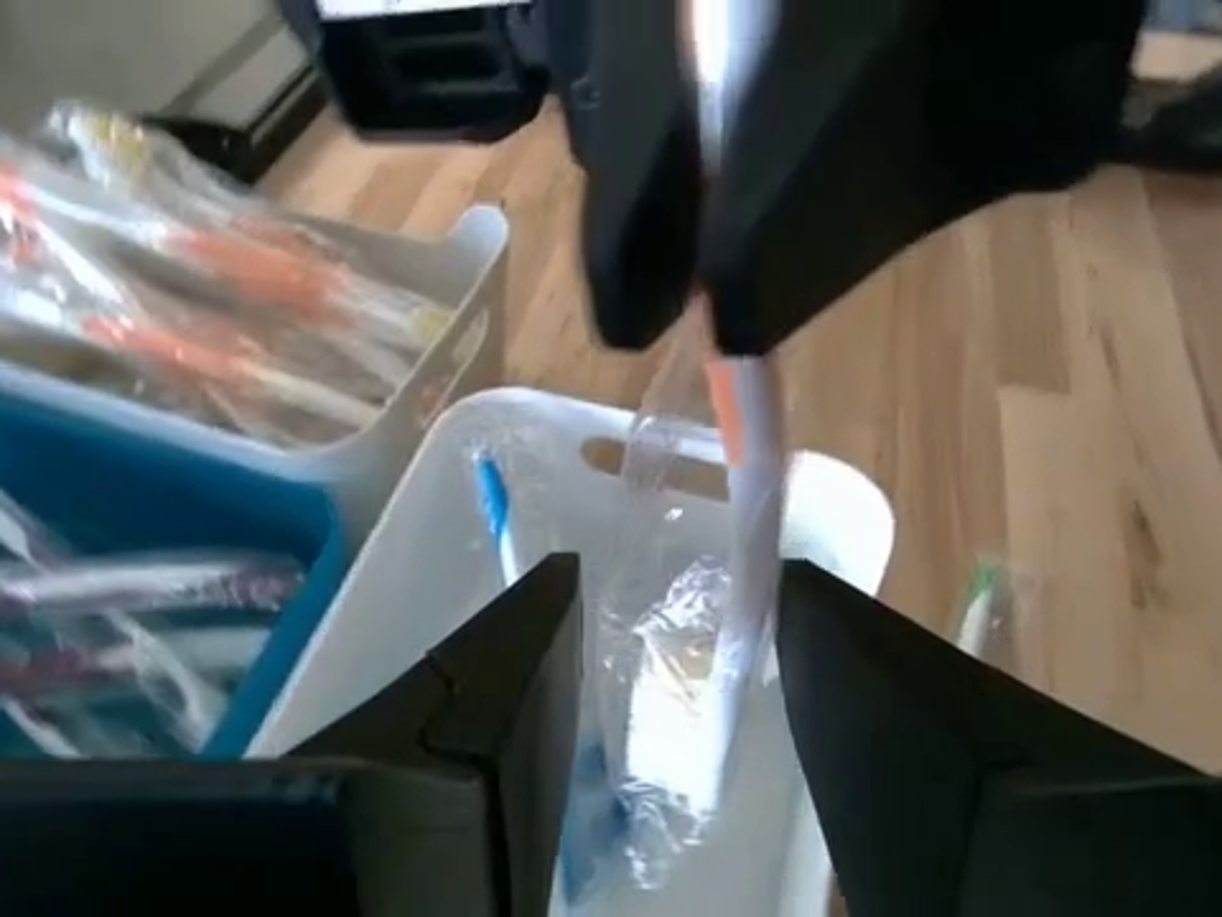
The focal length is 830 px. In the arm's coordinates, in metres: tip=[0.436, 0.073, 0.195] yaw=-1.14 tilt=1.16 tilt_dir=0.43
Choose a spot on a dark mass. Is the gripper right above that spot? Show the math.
Dark mass: pixel (856, 154)
Spot straight below the gripper: (682, 608)
Gap right in the picture ≈ 0.011 m
Gap up in the picture ≈ 0.005 m
Picture right, in the arm's axes = (cos(yaw), sin(yaw)) = (cos(-1.14), sin(-1.14)) = (0.418, -0.909)
Picture up, in the arm's axes = (-sin(yaw), cos(yaw)) = (0.909, 0.418)
Move = gap right * picture right + gap up * picture up = 0.011 * (0.418, -0.909) + 0.005 * (0.909, 0.418) = (0.009, -0.008) m
New position = tip + move = (0.436, 0.073) + (0.009, -0.008) = (0.445, 0.065) m
Length of the move = sqrt(0.009^2 + (-0.008)^2) = 0.012 m
Lined up (within 0.02 m)? 0.012 < 0.02, so yes
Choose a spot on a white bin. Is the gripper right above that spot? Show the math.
White bin: pixel (856, 510)
Spot straight below the gripper: (682, 608)
Gap right in the picture ≈ 0.063 m
Gap up in the picture ≈ 0.099 m
Picture right, in the arm's axes = (cos(yaw), sin(yaw)) = (cos(-1.14), sin(-1.14)) = (0.418, -0.909)
Picture up, in the arm's axes = (-sin(yaw), cos(yaw)) = (0.909, 0.418)
Move = gap right * picture right + gap up * picture up = 0.063 * (0.418, -0.909) + 0.099 * (0.909, 0.418) = (0.116, -0.016) m
New position = tip + move = (0.436, 0.073) + (0.116, -0.016) = (0.552, 0.057) m
Length of the move = sqrt(0.116^2 + (-0.016)^2) = 0.117 m
Lined up (within 0.02 m)? 0.117 >= 0.02, so no
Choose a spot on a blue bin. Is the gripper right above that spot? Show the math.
Blue bin: pixel (90, 510)
Spot straight below the gripper: (682, 608)
Gap right in the picture ≈ -0.192 m
Gap up in the picture ≈ 0.131 m
Picture right, in the arm's axes = (cos(yaw), sin(yaw)) = (cos(-1.14), sin(-1.14)) = (0.418, -0.909)
Picture up, in the arm's axes = (-sin(yaw), cos(yaw)) = (0.909, 0.418)
Move = gap right * picture right + gap up * picture up = -0.192 * (0.418, -0.909) + 0.131 * (0.909, 0.418) = (0.039, 0.229) m
New position = tip + move = (0.436, 0.073) + (0.039, 0.229) = (0.475, 0.302) m
Length of the move = sqrt(0.039^2 + 0.229^2) = 0.232 m
Lined up (within 0.02 m)? 0.232 >= 0.02, so no
